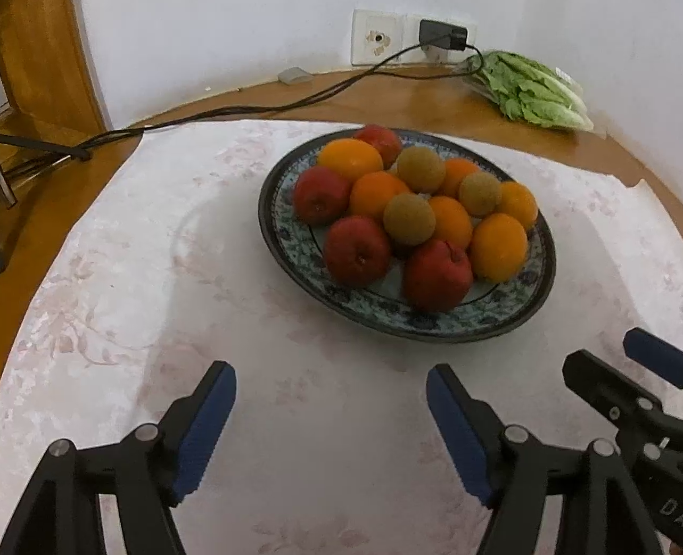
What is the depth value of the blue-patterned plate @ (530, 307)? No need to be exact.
14 cm.
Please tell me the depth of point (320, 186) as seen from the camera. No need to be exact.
16 cm.
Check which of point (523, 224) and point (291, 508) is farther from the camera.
Point (523, 224).
